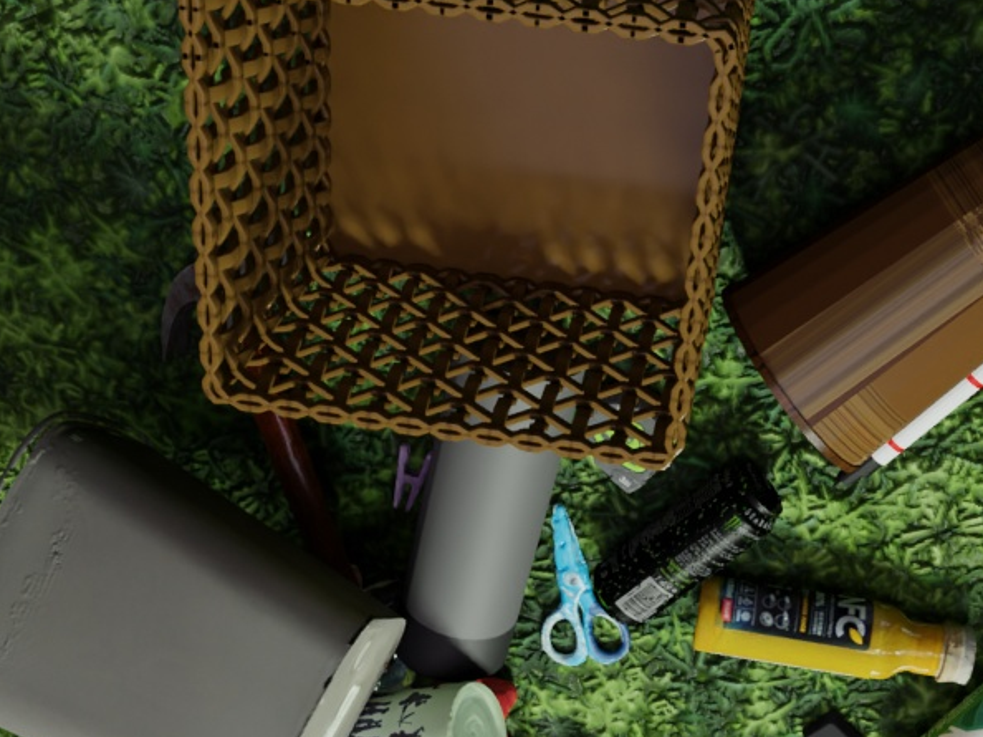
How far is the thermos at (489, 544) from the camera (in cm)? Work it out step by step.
Edge pixels: (500, 444), (444, 679)
Real size across the view ≈ 16.0 cm
Size in the image = √((500 - 444)² + (679 - 444)²) = 242 px
Focal length ≈ 1520 px
Depth = focal length × real size / size in the image = 1520 × 16.0 / 242 = 100.5 cm
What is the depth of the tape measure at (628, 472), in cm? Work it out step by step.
Edge pixels: (593, 463), (655, 419)
Real size across the view ≈ 4.9 cm
Size in the image = √((655 - 593)² + (463 - 419)²) = 76 px
Depth = focal length × real size / size in the image = 1520 × 4.9 / 76 = 98.0 cm
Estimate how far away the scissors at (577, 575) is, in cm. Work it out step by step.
Edge pixels: (553, 506), (627, 653)
Real size across the view ≈ 11.6 cm
Size in the image = √((627 - 553)² + (653 - 506)²) = 165 px
Depth = focal length × real size / size in the image = 1520 × 11.6 / 165 = 106.9 cm
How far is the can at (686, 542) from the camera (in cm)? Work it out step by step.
Edge pixels: (601, 606), (769, 482)
Real size across the view ≈ 13.9 cm
Size in the image = √((769 - 601)² + (606 - 482)²) = 209 px
Depth = focal length × real size / size in the image = 1520 × 13.9 / 209 = 101.1 cm
